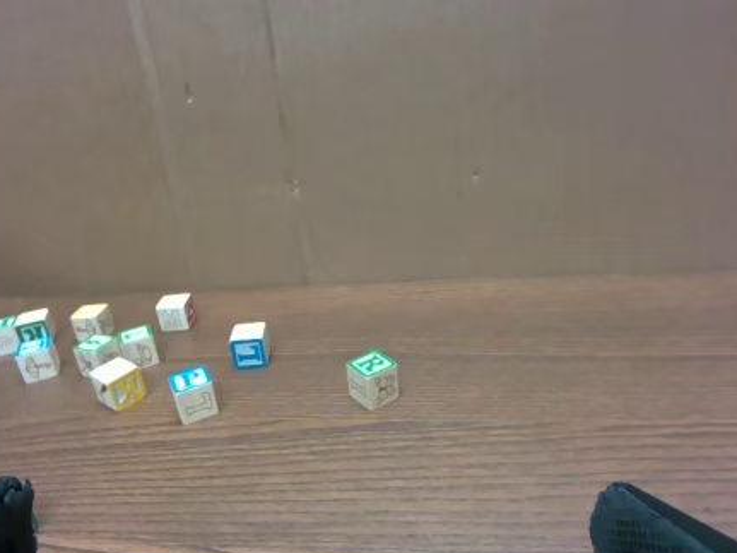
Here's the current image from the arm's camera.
Which way to the green-faced cube at (373,368) from the tool tip, left or right? Answer: Right.
Advance the TCP 0.39 m along its approach direction: would it remain short of the green-faced cube at (373,368)? Answer: No.
I want to know how far the blue-faced cube at (190,382) is from the camera. No need to be exact. Answer: 0.43 m.
hmm, the blue-faced cube at (190,382)... left of my hand or right? Answer: Left.
